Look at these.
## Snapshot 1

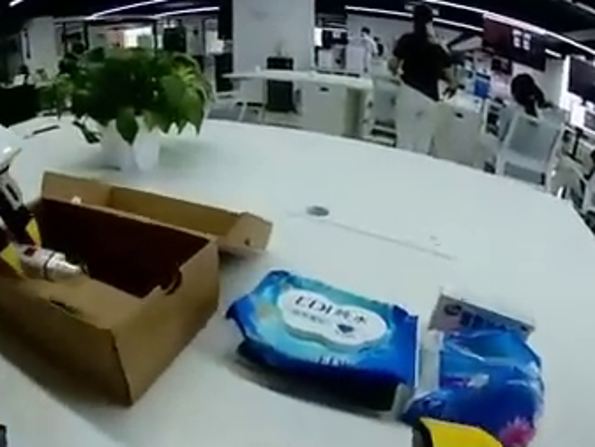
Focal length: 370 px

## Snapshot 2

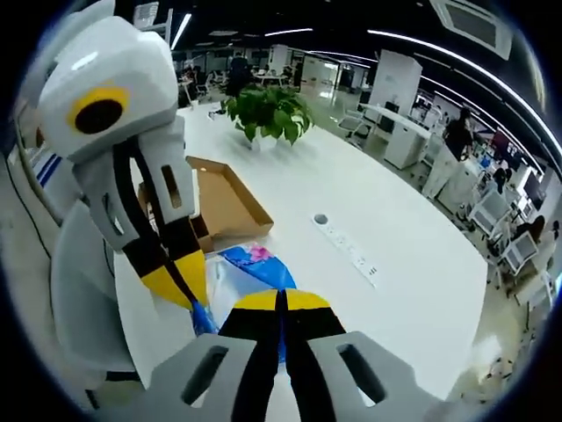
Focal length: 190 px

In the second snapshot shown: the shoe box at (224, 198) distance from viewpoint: 49 cm.
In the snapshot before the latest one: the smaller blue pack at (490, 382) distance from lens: 27 cm.
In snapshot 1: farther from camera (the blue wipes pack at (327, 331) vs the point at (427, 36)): The point at (427, 36).
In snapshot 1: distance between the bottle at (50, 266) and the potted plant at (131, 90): 48 cm.
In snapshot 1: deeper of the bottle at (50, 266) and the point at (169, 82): The point at (169, 82).
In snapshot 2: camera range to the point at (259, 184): 62 cm.
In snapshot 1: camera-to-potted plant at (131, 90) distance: 67 cm.
